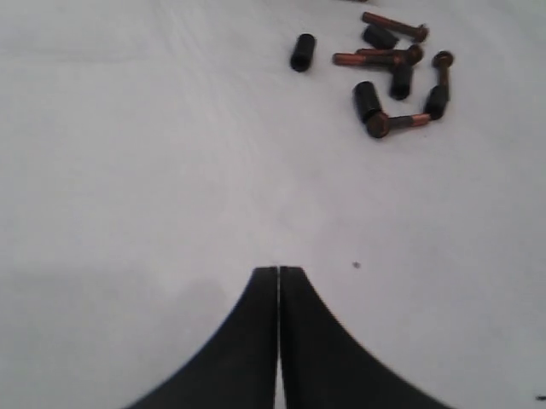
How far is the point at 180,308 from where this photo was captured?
0.213m

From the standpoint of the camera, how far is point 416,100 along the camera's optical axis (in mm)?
412

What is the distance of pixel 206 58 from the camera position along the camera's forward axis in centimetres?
34.0

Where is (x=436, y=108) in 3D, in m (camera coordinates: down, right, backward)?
(-0.072, 0.150, -0.392)

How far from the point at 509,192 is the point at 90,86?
35.0 centimetres

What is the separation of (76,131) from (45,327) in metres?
0.119

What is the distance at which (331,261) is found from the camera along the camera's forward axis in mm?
265

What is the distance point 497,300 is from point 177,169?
0.781 ft

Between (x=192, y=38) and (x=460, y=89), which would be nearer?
(x=192, y=38)

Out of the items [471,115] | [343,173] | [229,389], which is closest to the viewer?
[229,389]

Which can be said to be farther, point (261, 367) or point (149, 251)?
point (149, 251)

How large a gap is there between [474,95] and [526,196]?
0.131m

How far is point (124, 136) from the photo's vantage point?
0.265m

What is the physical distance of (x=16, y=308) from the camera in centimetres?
18.7

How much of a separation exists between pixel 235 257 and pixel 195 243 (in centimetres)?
2.4

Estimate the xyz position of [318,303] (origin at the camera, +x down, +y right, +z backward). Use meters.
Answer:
(0.026, 0.010, -0.094)

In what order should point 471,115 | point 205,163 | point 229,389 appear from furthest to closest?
point 471,115, point 205,163, point 229,389

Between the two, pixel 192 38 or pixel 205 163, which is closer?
pixel 205 163

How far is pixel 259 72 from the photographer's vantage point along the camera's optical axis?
35.3cm

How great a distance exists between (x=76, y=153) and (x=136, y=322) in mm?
107

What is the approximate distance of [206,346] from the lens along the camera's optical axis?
0.078m

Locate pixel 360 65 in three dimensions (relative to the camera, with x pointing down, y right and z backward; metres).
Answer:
(-0.119, 0.085, -0.414)

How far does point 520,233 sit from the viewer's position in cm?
35.0
